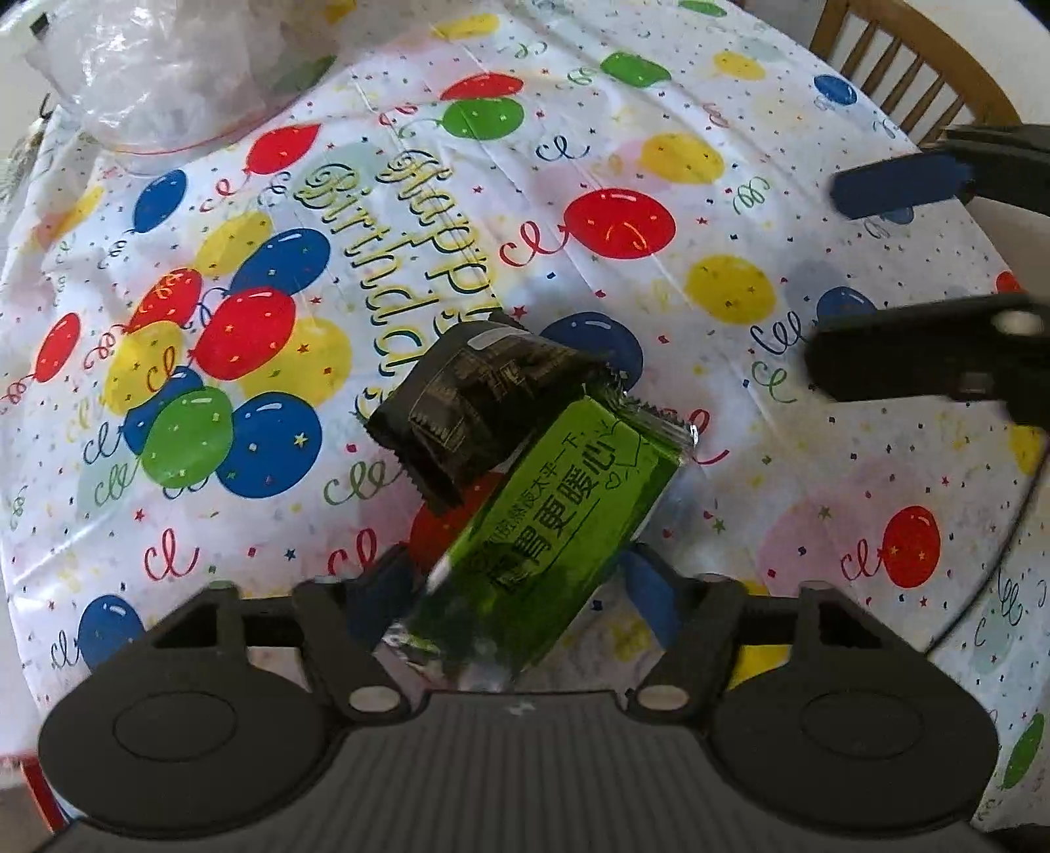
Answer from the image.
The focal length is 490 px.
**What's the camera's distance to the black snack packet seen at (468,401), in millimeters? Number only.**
139

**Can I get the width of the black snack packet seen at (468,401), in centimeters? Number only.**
4.2

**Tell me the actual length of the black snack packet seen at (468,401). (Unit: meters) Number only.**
0.060

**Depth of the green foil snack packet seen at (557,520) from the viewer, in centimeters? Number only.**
14.5

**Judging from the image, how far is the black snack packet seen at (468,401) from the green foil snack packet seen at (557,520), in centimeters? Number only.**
4.4

